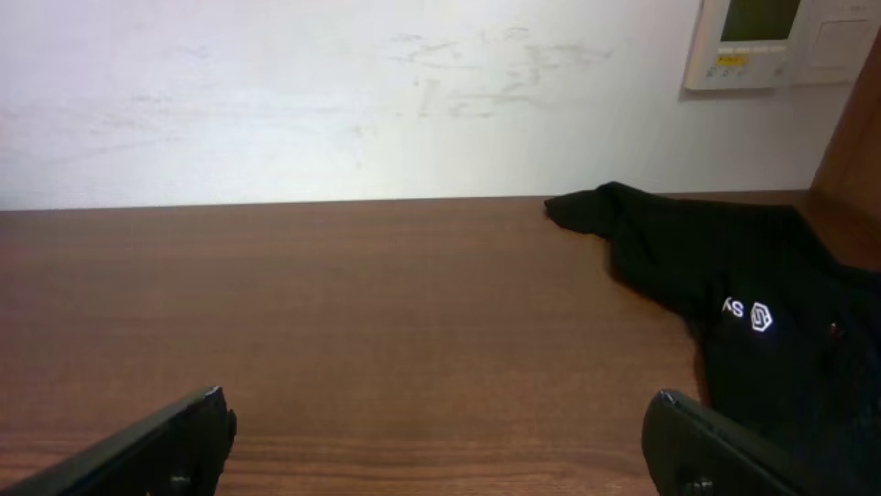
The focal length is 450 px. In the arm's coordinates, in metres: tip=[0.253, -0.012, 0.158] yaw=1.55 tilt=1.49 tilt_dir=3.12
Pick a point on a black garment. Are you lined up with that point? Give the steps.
Black garment: at (726, 261)
Where the gripper would land, going straight down: below the picture
Error right in the picture ≈ 0.279 m
Error up in the picture ≈ 0.310 m
Picture right, in the arm's axes = (cos(yaw), sin(yaw)) = (cos(1.55), sin(1.55)) = (0.021, 1.000)
Picture up, in the arm's axes = (-sin(yaw), cos(yaw)) = (-1.000, 0.021)
Move = error right × picture right + error up × picture up = 0.279 × (0.021, 1.000) + 0.310 × (-1.000, 0.021) = (-0.304, 0.286) m
Target = tip + move = (0.253, -0.012) + (-0.304, 0.286) = (-0.051, 0.274) m
Length of the move = √((-0.304)² + 0.286²) = 0.417 m
Lined up (within 0.02 m)? 0.417 ≥ 0.02, so no
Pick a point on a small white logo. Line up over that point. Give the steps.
Small white logo: at (760, 314)
Where the gripper would land, going straight down: below the picture
Error right in the picture ≈ 0.251 m
Error up in the picture ≈ 0.215 m
Picture right, in the arm's axes = (cos(yaw), sin(yaw)) = (cos(1.55), sin(1.55)) = (0.021, 1.000)
Picture up, in the arm's axes = (-sin(yaw), cos(yaw)) = (-1.000, 0.021)
Move = error right × picture right + error up × picture up = 0.251 × (0.021, 1.000) + 0.215 × (-1.000, 0.021) = (-0.210, 0.256) m
Target = tip + move = (0.253, -0.012) + (-0.210, 0.256) = (0.043, 0.244) m
Length of the move = √((-0.210)² + 0.256²) = 0.331 m
Lined up already (within 0.02 m)? 0.331 ≥ 0.02, so no
